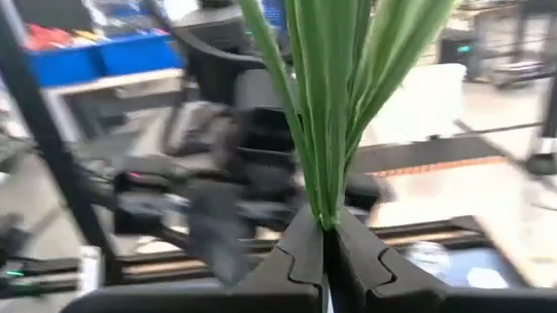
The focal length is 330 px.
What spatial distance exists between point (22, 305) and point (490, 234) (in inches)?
81.65

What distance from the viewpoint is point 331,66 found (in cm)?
8.1

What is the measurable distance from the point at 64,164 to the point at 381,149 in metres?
2.657

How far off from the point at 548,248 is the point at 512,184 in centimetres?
64.8

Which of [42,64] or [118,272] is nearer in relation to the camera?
[118,272]

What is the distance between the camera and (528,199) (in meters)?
2.030

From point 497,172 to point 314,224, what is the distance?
2.771 meters

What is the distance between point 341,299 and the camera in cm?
7.9

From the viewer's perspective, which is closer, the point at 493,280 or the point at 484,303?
the point at 484,303

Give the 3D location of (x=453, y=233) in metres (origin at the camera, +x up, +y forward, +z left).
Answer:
(-0.153, 0.641, -0.348)

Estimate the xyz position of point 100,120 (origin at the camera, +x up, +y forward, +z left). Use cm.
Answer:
(29.9, 286.4, 150.6)

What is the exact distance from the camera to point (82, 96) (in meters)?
2.743

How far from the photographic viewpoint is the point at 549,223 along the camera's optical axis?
1.815 m

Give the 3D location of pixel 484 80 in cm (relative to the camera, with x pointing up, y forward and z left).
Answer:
(94.3, 403.2, -256.7)

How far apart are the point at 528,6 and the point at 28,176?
18.217ft

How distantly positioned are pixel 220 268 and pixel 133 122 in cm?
304.6

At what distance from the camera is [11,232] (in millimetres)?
691

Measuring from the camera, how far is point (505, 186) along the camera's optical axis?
2191mm

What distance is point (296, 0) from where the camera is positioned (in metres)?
0.079

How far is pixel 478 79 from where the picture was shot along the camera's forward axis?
410.7 cm

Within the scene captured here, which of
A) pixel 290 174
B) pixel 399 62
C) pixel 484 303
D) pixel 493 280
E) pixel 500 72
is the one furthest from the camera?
pixel 500 72

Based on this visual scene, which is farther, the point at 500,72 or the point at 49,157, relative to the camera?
the point at 500,72

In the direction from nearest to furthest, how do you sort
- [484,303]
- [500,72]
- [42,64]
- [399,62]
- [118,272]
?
[484,303]
[399,62]
[118,272]
[42,64]
[500,72]
